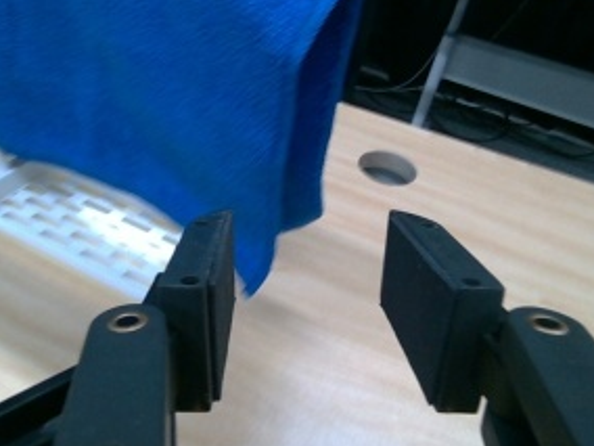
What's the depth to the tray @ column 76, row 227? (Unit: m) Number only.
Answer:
0.274
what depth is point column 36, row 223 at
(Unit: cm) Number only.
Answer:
27.0
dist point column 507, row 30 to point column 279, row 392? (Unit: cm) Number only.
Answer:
182.9
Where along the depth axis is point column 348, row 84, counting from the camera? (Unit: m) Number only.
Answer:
1.577
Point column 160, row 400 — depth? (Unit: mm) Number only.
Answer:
54
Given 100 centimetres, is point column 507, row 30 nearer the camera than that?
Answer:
nope
